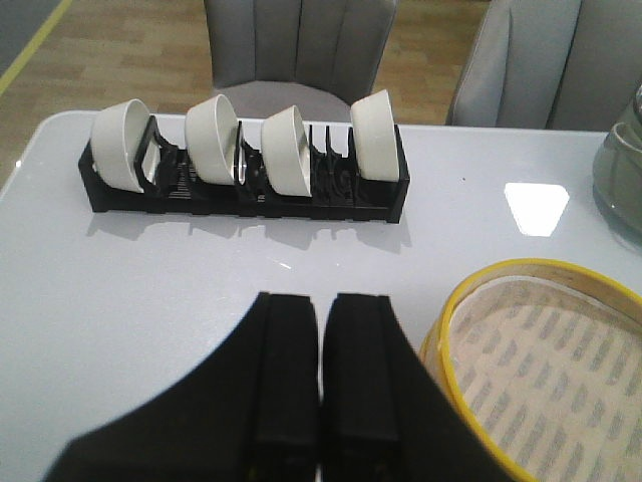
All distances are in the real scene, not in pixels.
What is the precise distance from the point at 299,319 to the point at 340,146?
2.207 feet

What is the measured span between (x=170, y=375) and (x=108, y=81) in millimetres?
2197

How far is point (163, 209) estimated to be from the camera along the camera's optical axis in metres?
0.642

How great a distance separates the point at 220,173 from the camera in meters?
0.618

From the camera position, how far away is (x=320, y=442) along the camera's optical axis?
76 millimetres

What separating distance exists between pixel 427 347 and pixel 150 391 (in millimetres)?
268

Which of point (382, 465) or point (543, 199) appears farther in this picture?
point (543, 199)

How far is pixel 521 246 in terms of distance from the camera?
2.155ft

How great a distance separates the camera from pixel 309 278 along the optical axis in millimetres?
592

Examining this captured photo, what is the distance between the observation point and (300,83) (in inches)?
57.64

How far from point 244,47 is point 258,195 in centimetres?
84.7

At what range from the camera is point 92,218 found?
629mm

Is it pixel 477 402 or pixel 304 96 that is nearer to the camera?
pixel 477 402

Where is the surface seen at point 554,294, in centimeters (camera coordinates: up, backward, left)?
(-7.2, -47.1, -22.1)

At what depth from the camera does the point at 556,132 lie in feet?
2.802

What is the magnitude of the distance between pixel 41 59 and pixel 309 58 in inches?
67.79

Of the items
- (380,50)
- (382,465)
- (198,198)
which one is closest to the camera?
(382,465)

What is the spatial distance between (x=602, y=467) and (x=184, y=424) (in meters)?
0.408

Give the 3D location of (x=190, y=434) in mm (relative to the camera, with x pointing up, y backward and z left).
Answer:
(-29, -66, 18)

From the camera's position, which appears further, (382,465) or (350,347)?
(350,347)

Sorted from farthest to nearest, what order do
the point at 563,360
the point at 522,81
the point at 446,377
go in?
the point at 522,81 > the point at 563,360 > the point at 446,377

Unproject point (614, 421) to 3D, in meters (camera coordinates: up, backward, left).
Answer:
(-0.161, -0.395, -0.233)

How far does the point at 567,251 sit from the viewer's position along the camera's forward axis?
657 mm
